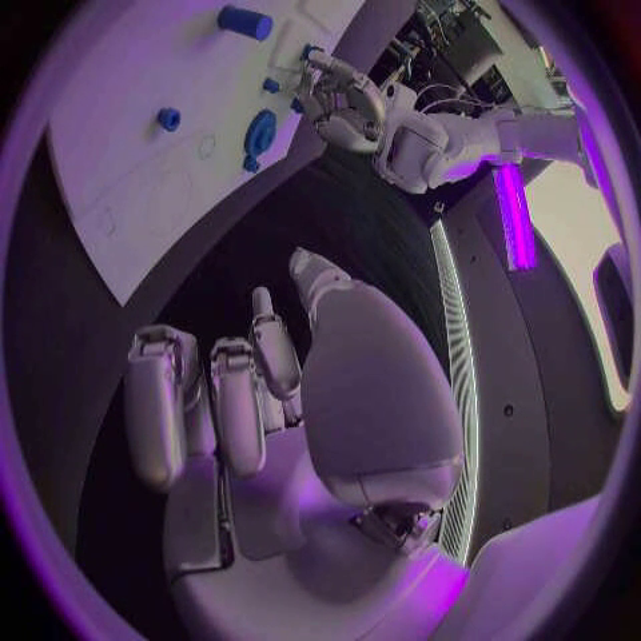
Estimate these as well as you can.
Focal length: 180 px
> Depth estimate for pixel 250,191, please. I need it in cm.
33.2 cm
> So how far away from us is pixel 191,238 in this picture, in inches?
9.2 in
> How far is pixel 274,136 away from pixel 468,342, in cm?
189.0 cm
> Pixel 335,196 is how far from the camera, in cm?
125.9 cm
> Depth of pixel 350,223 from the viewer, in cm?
123.4 cm
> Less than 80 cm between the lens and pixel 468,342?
no
